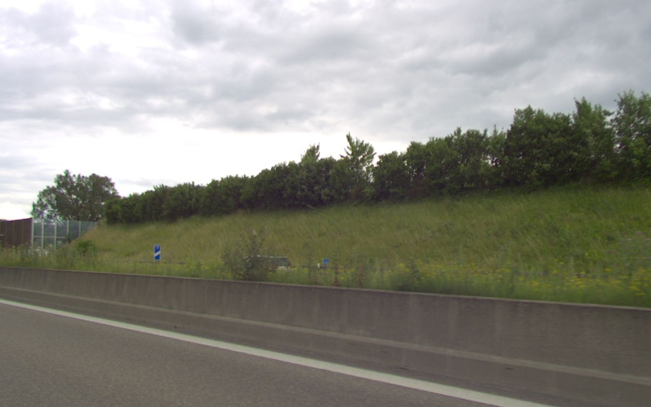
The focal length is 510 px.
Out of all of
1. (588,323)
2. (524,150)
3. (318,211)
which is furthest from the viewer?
(318,211)

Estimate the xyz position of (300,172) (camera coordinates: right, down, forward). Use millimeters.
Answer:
(-2745, -3233, 56050)

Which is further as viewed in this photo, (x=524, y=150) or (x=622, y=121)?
(x=524, y=150)

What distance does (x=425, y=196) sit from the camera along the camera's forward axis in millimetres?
47203

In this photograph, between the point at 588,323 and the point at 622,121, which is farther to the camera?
the point at 622,121

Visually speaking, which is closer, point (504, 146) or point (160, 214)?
point (504, 146)

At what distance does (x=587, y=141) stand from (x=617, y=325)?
127 feet

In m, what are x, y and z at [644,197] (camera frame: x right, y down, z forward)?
(20.90, -0.37, 33.25)

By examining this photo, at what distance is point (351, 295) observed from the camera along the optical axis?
677 cm

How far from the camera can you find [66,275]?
1280 cm

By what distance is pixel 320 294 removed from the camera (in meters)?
7.11

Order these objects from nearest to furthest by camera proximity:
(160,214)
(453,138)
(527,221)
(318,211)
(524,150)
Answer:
(527,221), (524,150), (453,138), (318,211), (160,214)

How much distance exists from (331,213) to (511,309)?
154 ft

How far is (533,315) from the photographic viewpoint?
203 inches

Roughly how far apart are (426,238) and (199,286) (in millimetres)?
31196

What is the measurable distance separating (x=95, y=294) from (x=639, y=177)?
3665 centimetres

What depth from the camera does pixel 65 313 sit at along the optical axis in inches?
449

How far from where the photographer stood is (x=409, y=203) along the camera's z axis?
156 feet

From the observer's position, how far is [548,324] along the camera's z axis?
504 centimetres

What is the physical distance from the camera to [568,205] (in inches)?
1408

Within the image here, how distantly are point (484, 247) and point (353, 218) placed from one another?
16.3 m

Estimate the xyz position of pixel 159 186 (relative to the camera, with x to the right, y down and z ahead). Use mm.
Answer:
(-25371, -2468, 78451)

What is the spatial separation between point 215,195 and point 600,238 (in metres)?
48.5
